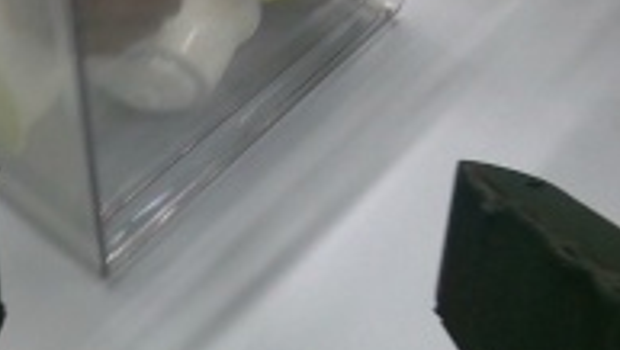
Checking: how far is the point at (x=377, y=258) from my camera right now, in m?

Roughly 0.203 m from the viewpoint.

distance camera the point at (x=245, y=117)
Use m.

I'd estimate 0.228 m.

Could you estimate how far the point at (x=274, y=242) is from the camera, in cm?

It's roughly 20.1 cm from the lens.

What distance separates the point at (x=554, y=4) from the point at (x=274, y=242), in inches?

Somewhere around 6.4 in.

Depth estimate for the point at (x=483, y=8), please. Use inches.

About 11.3 in from the camera.

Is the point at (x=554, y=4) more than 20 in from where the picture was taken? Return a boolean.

false

